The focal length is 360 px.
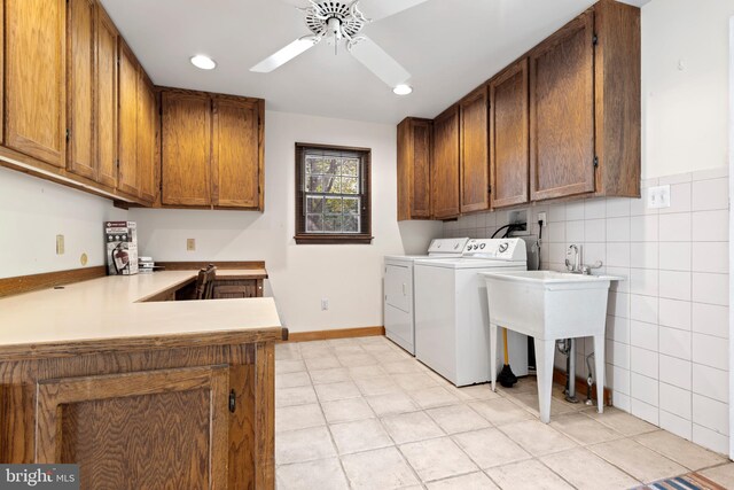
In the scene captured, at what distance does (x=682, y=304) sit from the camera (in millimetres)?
1902

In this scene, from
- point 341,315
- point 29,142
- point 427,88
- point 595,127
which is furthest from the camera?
point 341,315

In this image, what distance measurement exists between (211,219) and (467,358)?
104 inches

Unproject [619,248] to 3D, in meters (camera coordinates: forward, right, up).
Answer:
(2.23, 1.57, -0.02)

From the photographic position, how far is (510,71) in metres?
2.73

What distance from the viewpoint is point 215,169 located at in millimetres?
3248

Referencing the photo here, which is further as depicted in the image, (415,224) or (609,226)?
(415,224)

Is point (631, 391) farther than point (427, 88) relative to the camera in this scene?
No

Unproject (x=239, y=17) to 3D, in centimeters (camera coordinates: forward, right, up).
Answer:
(214, -76, 135)

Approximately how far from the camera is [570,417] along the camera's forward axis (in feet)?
7.04

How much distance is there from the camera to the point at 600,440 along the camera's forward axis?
6.20ft

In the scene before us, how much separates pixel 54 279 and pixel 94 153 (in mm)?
738

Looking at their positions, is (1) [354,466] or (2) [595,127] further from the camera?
(2) [595,127]

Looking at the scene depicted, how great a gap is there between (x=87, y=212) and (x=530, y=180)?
10.2 ft

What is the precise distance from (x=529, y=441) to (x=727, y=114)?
74.3 inches

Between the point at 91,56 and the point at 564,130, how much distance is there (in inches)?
109

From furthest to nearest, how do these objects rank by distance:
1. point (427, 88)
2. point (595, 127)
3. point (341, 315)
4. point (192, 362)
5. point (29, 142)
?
point (341, 315), point (427, 88), point (595, 127), point (29, 142), point (192, 362)

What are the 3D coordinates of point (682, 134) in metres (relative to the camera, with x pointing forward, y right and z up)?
(1.92, 1.69, 0.59)

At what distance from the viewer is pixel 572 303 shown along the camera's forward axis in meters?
2.12

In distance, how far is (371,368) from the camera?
3.01 metres

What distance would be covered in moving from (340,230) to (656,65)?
9.42 ft

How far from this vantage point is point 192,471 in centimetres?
95

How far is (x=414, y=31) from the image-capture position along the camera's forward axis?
2279 mm
